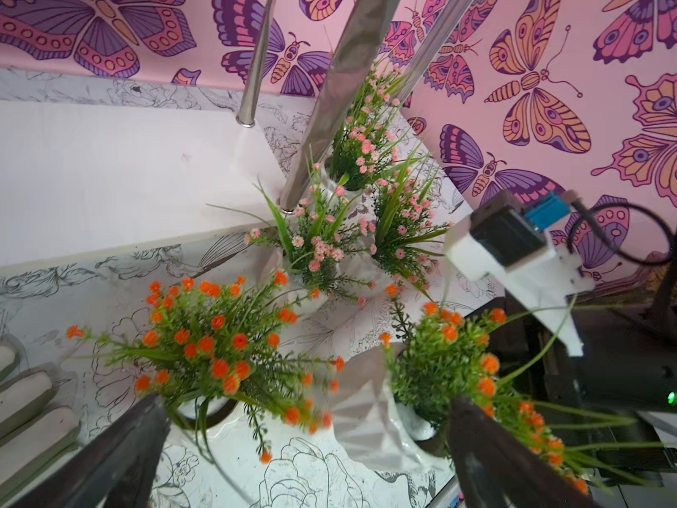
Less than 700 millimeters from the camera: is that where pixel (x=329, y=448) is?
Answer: Yes.
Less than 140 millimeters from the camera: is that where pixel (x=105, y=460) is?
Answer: Yes.
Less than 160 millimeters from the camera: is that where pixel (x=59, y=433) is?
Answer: No.
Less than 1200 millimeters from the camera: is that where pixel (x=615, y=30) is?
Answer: Yes.
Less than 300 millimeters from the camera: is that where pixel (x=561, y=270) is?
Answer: Yes.
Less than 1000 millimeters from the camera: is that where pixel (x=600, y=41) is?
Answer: Yes.
